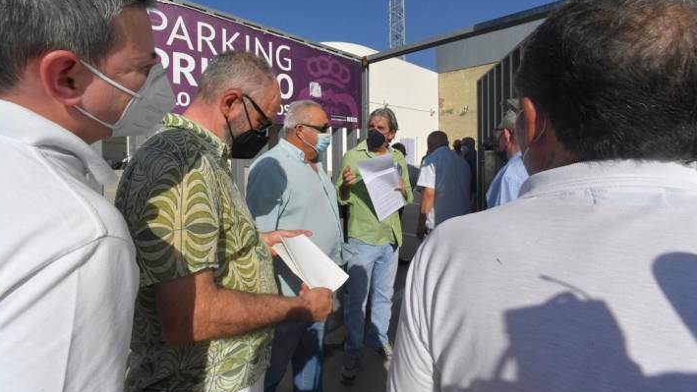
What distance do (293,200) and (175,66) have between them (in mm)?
1167

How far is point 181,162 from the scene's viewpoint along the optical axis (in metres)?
1.21

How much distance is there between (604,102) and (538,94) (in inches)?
5.9

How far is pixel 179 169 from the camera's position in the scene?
1.19 metres

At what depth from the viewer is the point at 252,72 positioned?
1.72 m

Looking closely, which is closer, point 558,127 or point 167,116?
point 558,127

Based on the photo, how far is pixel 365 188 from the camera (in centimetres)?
340

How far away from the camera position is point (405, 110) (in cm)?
2185

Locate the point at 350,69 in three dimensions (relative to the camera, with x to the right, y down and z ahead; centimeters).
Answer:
(2, -125, 384)

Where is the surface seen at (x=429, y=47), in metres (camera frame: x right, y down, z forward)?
(0.67, -1.23, 3.23)

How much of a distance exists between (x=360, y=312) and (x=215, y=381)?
1.96 metres

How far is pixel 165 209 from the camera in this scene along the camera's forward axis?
1147 mm

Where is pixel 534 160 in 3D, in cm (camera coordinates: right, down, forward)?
(44, -8, 93)

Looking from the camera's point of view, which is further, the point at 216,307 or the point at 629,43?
the point at 216,307

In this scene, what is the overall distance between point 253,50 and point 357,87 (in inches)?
49.9

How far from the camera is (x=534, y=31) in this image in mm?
939

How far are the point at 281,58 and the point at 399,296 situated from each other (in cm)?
282

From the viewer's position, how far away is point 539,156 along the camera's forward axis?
2.97 feet

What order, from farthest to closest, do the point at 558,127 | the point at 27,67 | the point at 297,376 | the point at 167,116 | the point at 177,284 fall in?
the point at 297,376 > the point at 167,116 > the point at 177,284 > the point at 558,127 > the point at 27,67

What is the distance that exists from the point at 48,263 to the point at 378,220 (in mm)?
2744

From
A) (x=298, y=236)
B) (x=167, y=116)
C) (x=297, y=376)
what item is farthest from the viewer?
(x=297, y=376)

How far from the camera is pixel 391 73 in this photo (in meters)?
20.7

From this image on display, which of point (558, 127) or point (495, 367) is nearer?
point (495, 367)
